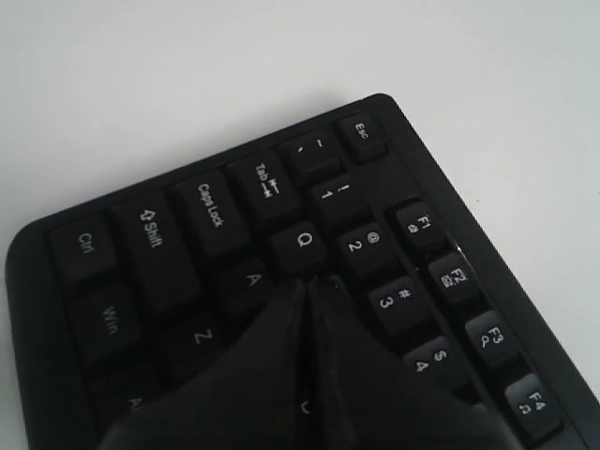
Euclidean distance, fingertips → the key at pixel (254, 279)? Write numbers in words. one inch
